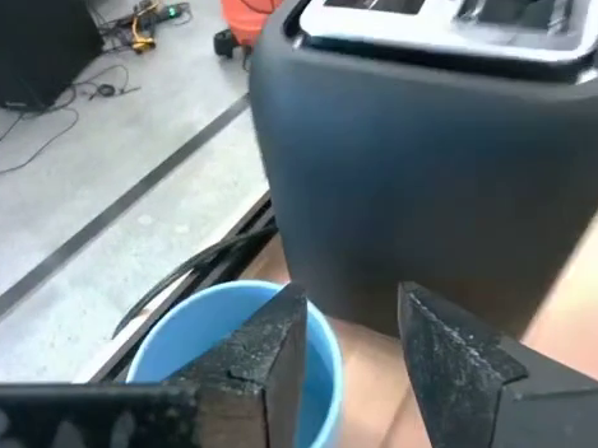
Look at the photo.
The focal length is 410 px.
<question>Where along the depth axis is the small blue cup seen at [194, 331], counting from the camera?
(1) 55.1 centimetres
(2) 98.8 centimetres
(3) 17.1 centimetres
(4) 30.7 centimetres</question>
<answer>3</answer>
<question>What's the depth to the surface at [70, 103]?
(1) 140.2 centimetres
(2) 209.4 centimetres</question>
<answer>2</answer>
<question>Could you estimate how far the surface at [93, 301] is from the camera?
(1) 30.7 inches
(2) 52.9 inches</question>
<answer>2</answer>
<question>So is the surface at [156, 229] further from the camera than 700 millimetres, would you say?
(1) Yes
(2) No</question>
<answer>1</answer>
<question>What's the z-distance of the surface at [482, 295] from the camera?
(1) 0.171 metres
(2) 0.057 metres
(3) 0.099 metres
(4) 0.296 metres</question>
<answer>1</answer>
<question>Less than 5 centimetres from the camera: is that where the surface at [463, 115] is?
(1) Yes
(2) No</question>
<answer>2</answer>
